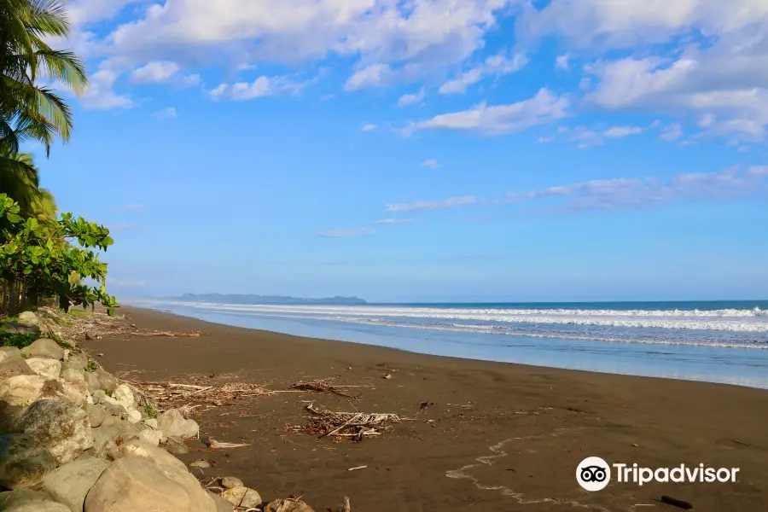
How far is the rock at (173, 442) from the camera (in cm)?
689.8
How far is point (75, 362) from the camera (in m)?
7.072
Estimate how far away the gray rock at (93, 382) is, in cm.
692.6
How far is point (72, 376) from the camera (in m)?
6.383
